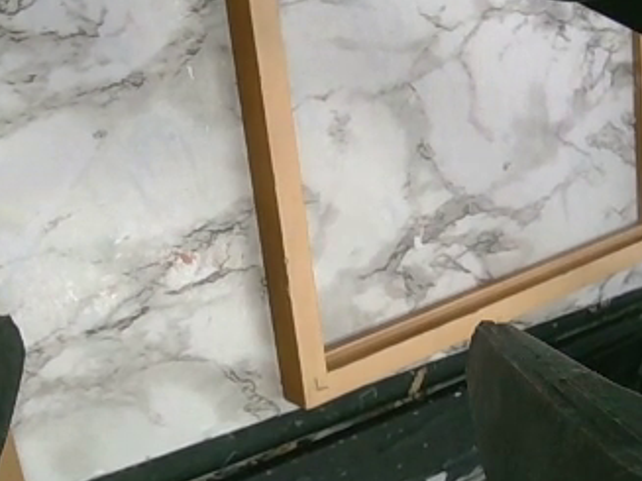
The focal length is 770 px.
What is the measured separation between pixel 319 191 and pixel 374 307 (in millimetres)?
75

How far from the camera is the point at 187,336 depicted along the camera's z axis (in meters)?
0.355

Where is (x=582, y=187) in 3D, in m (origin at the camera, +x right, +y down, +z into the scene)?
(0.173, -0.035, 0.520)

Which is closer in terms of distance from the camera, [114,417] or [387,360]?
[114,417]

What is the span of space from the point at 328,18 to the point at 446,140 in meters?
0.103

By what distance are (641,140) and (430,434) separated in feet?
0.851

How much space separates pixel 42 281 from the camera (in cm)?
31.0

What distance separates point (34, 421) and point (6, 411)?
19.3cm

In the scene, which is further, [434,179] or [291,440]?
[434,179]

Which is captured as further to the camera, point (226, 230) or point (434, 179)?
point (434, 179)

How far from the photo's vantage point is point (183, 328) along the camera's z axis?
0.353 meters

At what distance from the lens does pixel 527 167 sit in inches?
19.09

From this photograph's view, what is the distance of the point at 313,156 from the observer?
0.386 metres

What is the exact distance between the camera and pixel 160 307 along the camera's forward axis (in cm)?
34.4

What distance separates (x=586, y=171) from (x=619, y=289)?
0.099 metres

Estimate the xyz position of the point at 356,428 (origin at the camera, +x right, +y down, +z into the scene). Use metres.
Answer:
(0.019, 0.106, 0.432)

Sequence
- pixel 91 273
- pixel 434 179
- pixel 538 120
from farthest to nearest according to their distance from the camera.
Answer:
1. pixel 538 120
2. pixel 434 179
3. pixel 91 273

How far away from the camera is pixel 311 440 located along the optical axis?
0.415 meters

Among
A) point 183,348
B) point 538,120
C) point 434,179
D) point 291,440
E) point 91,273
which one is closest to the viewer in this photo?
point 91,273

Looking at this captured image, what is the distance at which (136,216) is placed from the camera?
333 millimetres

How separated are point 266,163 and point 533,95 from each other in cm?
20.7

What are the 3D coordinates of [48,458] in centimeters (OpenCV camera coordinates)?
(-11.7, 9.3, 32.1)

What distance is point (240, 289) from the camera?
369 mm
